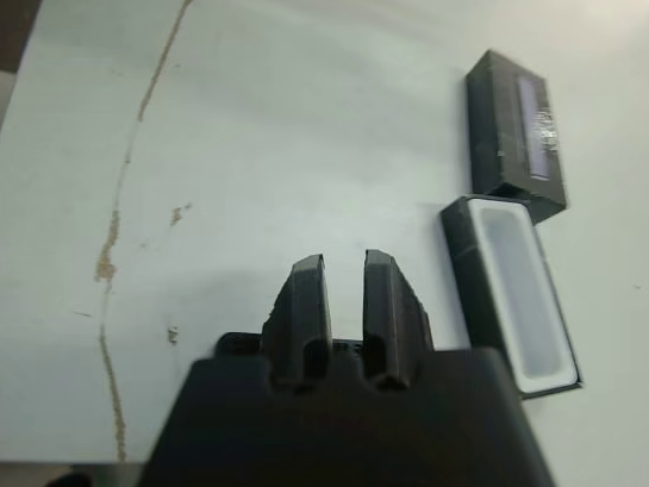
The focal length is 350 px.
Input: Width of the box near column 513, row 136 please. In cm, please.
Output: 6.2 centimetres
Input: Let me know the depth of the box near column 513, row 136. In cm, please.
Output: 22.0 centimetres
